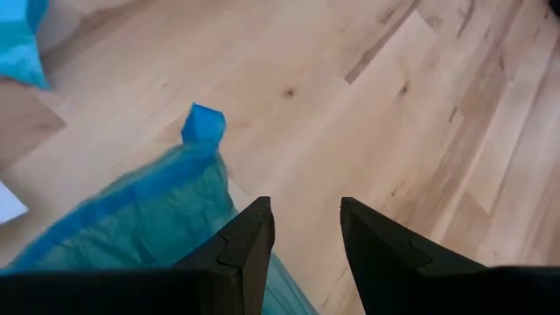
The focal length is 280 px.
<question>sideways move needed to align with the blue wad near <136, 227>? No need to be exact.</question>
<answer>Should be 0.07 m left.</answer>
